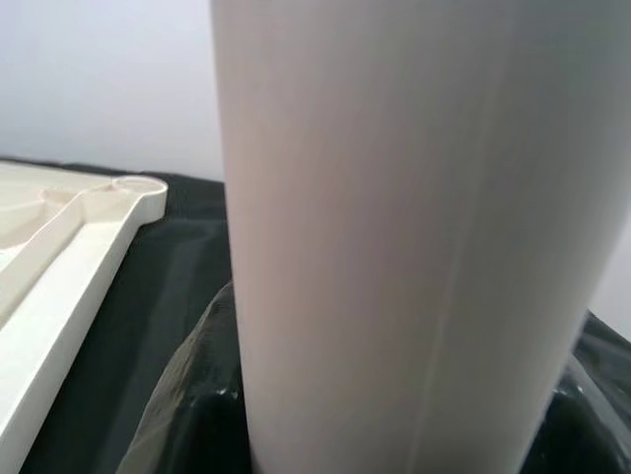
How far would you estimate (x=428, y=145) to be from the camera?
0.043 meters

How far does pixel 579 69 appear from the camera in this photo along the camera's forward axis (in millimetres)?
42

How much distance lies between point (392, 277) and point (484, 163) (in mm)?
17

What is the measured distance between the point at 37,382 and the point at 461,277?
0.206 m

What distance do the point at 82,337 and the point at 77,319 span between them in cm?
1.1

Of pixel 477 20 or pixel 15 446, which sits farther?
pixel 15 446

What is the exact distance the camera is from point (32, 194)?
338 mm

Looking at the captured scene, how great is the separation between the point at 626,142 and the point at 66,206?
378 millimetres

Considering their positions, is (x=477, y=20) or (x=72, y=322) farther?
(x=72, y=322)

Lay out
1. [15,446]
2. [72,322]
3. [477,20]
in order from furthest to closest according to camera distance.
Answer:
[72,322] → [15,446] → [477,20]

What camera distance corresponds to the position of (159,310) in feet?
0.878

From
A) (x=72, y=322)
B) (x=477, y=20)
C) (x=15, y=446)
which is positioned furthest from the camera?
(x=72, y=322)

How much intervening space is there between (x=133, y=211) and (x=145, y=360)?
0.605 feet

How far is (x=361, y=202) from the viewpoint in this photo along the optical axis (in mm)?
47

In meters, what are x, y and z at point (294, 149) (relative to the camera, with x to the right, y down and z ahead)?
(-0.003, -0.010, 0.047)

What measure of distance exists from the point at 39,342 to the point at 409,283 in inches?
9.01

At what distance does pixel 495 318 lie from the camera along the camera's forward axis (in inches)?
2.07

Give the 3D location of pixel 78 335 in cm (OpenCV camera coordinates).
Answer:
(-13.3, 5.8, 22.1)

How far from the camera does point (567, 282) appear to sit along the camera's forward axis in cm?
5.3

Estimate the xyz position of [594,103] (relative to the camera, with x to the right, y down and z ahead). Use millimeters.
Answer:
(30, -14, 43)

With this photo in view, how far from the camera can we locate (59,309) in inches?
9.31

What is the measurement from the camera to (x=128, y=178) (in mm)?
407
